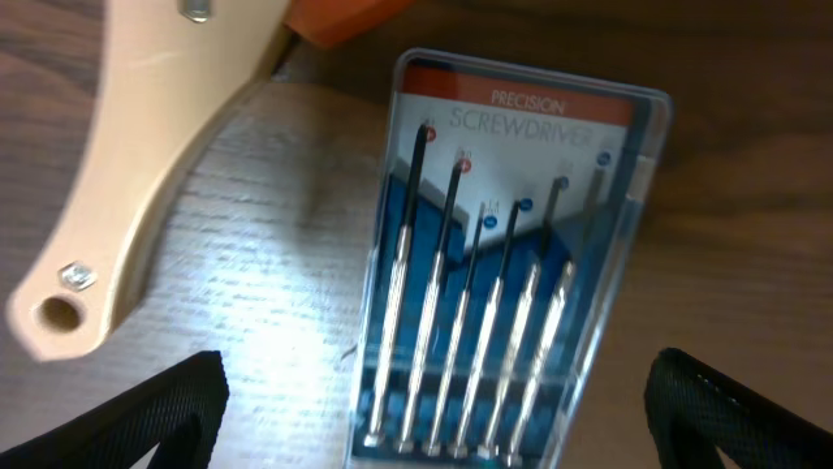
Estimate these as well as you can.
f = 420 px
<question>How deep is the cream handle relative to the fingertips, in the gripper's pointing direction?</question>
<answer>Approx. 2.9 centimetres</answer>
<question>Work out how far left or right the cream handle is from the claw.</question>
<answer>Left: 5.1 centimetres</answer>
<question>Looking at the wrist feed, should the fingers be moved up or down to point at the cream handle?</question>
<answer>Up</answer>
